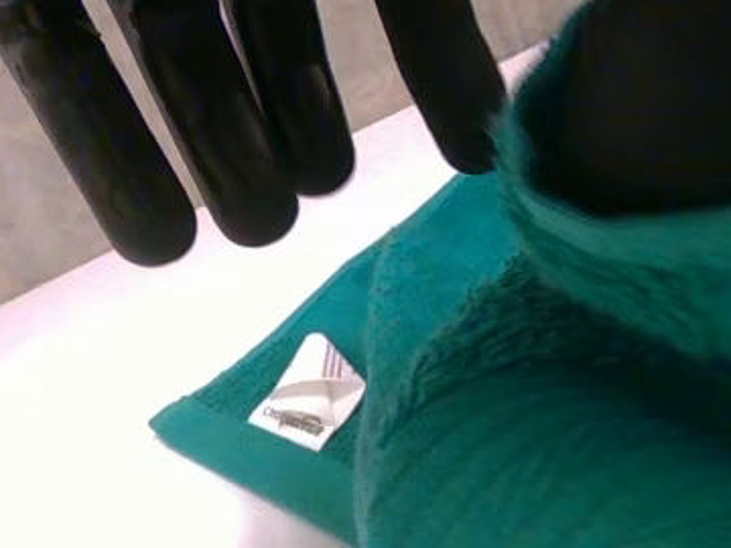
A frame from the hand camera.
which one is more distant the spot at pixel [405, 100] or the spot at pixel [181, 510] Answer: spot at pixel [405, 100]
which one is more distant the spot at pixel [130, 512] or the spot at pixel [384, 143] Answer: spot at pixel [384, 143]
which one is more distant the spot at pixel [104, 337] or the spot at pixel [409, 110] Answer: spot at pixel [409, 110]
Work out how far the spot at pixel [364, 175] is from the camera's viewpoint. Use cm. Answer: 55.9
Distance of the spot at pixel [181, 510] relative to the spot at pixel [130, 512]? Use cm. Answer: 2.5
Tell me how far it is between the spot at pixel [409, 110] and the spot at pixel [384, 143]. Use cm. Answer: 7.3
